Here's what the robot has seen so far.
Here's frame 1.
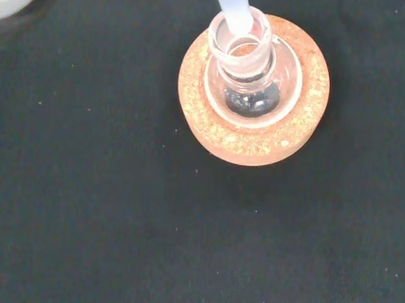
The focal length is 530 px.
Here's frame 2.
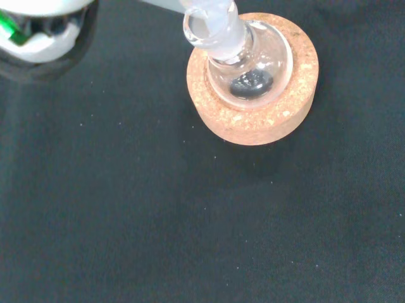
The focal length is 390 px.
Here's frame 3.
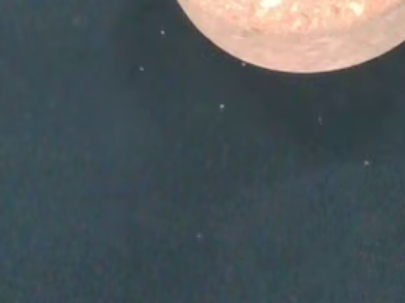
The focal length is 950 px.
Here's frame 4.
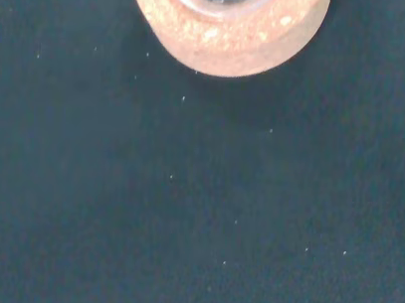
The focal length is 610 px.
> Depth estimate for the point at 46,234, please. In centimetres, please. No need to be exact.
25 centimetres
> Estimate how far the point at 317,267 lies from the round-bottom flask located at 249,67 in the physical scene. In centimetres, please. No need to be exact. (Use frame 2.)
12 centimetres
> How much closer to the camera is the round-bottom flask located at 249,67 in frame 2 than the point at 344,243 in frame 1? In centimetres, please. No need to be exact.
7 centimetres
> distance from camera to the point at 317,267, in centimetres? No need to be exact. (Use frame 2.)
22 centimetres
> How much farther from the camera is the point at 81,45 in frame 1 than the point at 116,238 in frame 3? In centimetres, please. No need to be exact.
8 centimetres
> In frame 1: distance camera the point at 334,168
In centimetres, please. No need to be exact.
29 centimetres
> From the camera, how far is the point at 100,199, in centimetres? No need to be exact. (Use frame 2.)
25 centimetres
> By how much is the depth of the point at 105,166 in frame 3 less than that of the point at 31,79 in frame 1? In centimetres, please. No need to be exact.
7 centimetres
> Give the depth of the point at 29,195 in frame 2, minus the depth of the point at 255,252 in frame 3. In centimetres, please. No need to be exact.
4 centimetres
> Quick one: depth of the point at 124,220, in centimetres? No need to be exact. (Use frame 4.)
25 centimetres
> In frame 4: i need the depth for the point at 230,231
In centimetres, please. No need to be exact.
24 centimetres
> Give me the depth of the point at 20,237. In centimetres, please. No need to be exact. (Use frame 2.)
25 centimetres
